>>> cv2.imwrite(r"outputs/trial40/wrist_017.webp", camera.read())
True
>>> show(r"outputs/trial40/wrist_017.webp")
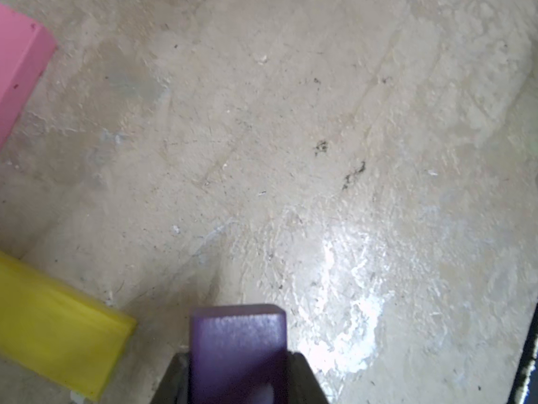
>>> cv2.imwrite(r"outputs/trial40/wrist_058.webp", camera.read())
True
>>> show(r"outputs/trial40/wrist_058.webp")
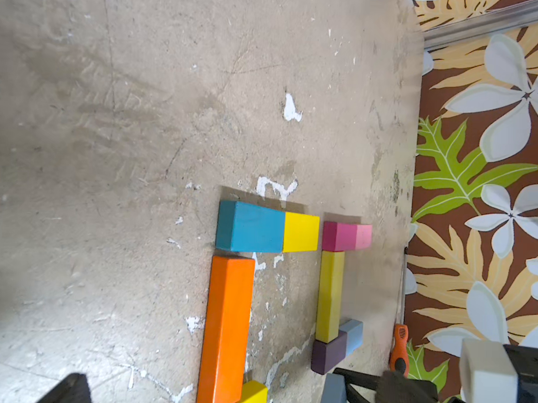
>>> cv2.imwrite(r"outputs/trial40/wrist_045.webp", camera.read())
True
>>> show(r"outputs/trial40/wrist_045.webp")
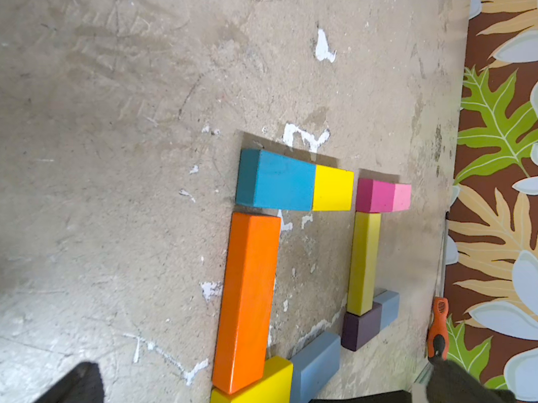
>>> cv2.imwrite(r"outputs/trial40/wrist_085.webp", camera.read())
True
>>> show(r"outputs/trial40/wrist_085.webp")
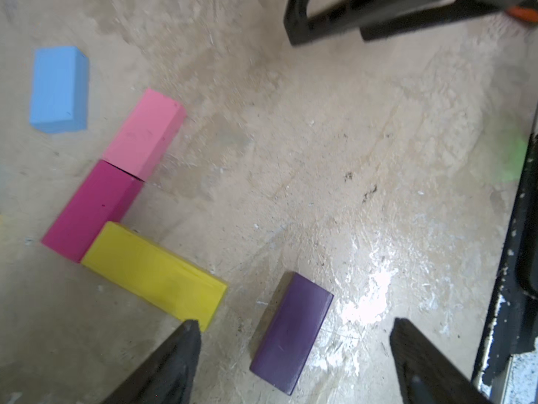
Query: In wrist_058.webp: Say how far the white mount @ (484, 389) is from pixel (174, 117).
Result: about 223 mm
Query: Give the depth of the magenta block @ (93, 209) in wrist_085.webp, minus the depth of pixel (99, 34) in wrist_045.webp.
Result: 55 mm
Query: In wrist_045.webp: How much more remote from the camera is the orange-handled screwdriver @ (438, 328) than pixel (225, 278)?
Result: about 419 mm
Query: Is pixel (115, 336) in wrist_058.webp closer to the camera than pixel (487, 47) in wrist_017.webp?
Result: yes
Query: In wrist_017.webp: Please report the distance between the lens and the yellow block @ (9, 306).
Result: about 117 mm
